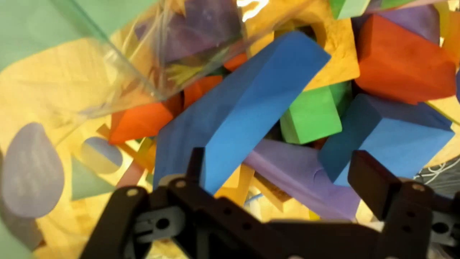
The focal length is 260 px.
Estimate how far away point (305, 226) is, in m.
0.093
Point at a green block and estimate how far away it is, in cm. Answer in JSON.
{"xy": [312, 116], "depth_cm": 21.5}
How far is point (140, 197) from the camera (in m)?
0.102
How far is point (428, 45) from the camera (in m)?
0.203
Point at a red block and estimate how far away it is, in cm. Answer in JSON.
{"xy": [402, 65], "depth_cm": 19.6}
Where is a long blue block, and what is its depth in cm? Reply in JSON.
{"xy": [244, 104], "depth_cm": 16.1}
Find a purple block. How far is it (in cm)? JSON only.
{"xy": [298, 172], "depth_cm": 24.8}
